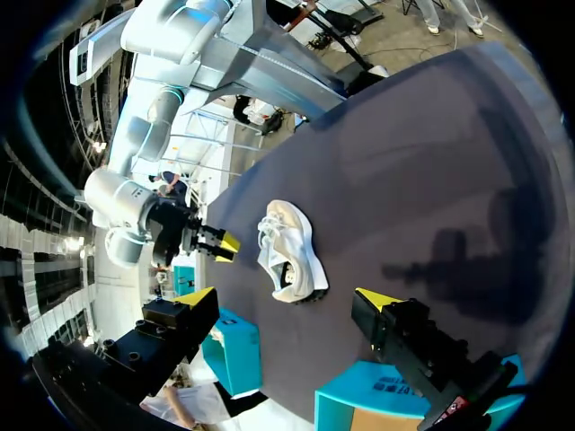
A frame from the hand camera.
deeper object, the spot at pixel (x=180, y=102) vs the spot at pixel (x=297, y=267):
spot at pixel (x=180, y=102)
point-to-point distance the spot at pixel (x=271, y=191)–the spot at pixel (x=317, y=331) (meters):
0.46
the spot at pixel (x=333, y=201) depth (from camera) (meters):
0.44
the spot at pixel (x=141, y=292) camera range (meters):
5.62
